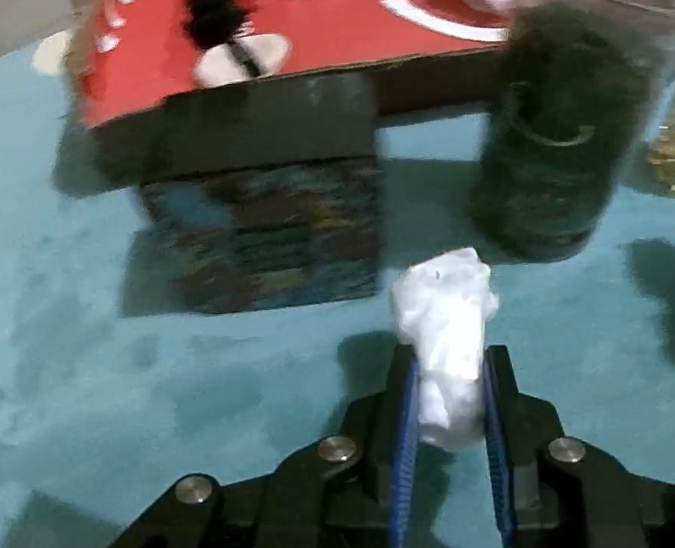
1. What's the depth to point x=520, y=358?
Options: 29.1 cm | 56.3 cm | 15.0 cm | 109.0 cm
15.0 cm
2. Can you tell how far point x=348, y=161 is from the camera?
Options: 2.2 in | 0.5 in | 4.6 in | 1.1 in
4.6 in
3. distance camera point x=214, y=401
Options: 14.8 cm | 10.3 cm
14.8 cm
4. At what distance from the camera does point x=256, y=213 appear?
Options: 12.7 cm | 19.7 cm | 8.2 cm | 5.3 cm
12.7 cm
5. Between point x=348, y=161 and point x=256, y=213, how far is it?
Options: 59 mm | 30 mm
30 mm
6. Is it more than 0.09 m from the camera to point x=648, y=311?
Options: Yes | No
Yes
